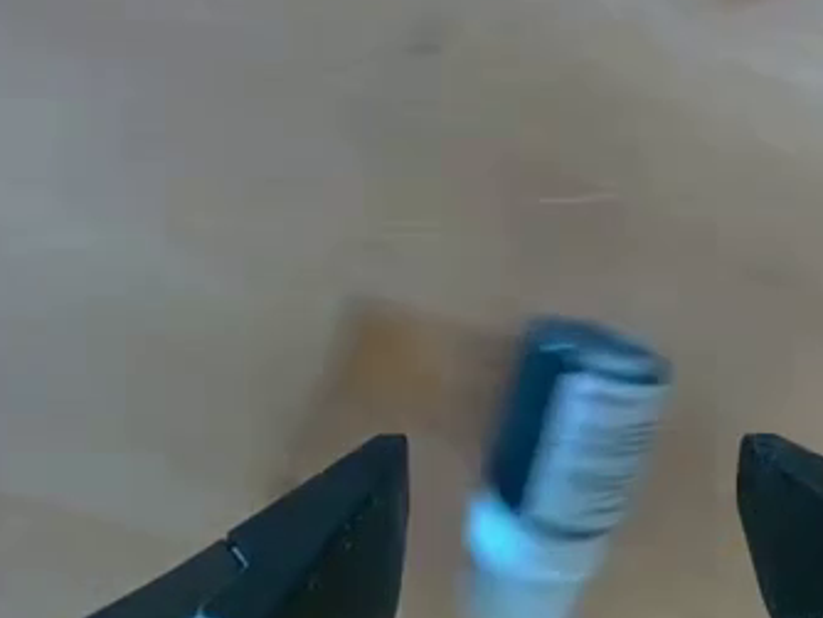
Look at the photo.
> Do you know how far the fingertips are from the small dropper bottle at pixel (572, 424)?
15 mm
